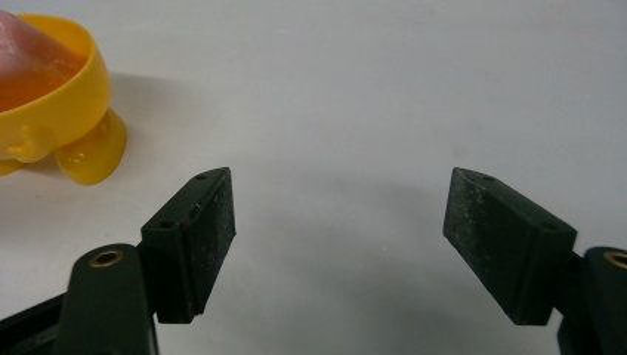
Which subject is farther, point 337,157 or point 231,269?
point 337,157

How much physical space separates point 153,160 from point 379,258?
0.127 metres

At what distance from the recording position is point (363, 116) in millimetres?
168

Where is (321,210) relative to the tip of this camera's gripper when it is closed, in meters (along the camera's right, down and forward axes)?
(-0.005, 0.008, 0.031)

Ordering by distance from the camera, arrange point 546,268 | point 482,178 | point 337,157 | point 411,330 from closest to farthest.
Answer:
point 546,268
point 482,178
point 411,330
point 337,157

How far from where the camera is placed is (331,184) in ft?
0.491

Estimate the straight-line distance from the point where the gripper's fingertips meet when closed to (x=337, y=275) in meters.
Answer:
0.036

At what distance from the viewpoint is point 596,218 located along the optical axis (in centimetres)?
12.6

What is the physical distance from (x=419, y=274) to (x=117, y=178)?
15.6 cm

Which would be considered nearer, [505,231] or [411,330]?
[505,231]

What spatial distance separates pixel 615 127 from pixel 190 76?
0.230m

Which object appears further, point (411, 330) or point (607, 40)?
point (607, 40)

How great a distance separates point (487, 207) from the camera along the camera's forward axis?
0.081 metres

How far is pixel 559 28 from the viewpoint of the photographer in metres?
0.184

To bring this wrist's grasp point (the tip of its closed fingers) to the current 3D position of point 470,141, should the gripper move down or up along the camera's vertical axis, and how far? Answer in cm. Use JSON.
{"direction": "up", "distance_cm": 2.4}

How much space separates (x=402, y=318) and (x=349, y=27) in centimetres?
17.7

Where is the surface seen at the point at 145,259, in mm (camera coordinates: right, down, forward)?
(-35, 17, 66)

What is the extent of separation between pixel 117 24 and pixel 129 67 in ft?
0.208

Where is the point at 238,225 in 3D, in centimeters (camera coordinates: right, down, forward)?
(-3.3, 2.2, 14.5)

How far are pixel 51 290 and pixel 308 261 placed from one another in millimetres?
115

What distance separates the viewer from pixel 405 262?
12.6 cm

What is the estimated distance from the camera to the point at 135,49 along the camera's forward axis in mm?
232

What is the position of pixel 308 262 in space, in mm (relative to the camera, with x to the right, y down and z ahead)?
(-2, 35, 132)

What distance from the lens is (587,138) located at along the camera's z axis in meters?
0.145

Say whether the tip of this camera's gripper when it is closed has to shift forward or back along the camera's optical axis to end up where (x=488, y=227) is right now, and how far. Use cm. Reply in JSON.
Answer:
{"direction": "back", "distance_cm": 3.2}

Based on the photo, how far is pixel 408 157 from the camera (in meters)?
0.152

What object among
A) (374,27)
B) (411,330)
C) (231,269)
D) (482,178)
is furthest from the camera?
(374,27)
